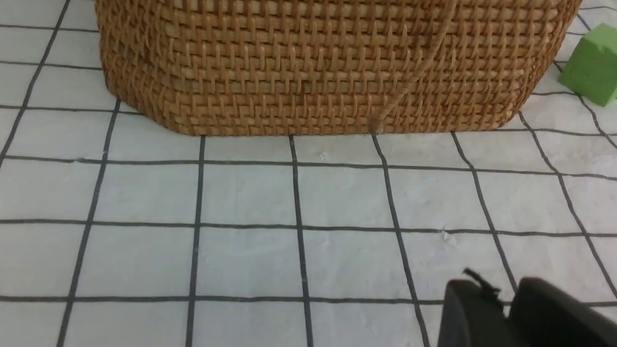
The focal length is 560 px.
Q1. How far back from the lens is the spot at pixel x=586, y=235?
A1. Depth: 28.0 centimeters.

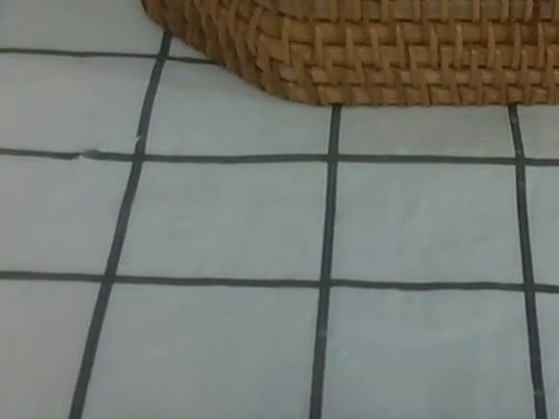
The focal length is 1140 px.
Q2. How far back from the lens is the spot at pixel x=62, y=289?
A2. Depth: 26.2 centimeters.

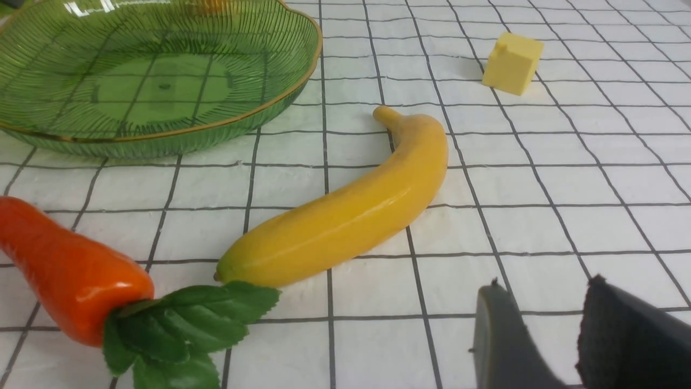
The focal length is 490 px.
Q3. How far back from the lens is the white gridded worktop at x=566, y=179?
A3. Depth: 33.8 centimeters.

